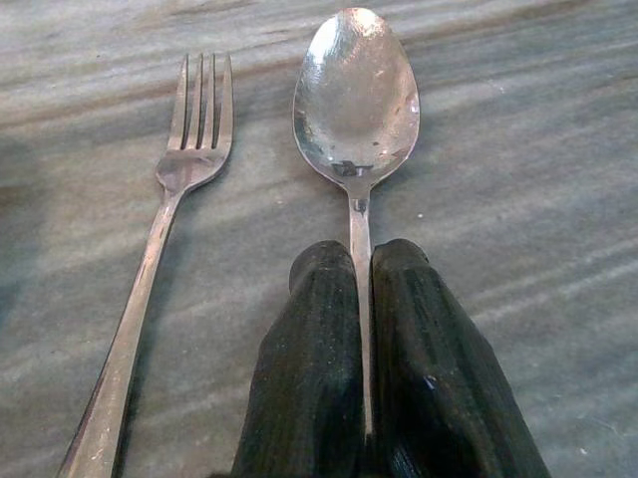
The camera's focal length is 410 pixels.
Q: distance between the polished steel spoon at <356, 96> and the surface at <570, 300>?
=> ~3.4 inches
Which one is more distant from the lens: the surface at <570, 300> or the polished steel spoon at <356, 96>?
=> the polished steel spoon at <356, 96>
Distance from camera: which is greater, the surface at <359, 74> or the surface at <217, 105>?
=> the surface at <217, 105>
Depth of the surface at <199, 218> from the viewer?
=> ~4.8 inches
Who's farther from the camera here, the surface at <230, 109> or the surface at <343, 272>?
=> the surface at <230, 109>
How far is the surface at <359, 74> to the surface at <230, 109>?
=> ~1.9 inches
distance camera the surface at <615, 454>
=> ~3.1 inches
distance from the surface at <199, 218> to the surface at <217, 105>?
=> ~2.1 inches
